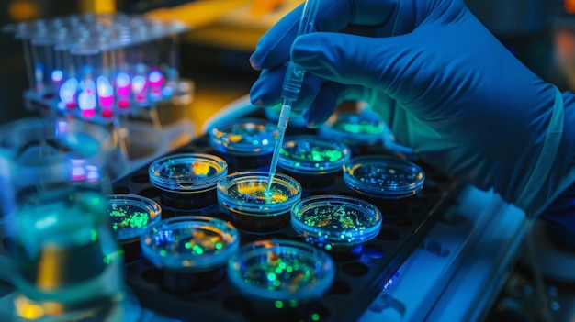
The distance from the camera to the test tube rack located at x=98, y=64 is 23 inches.
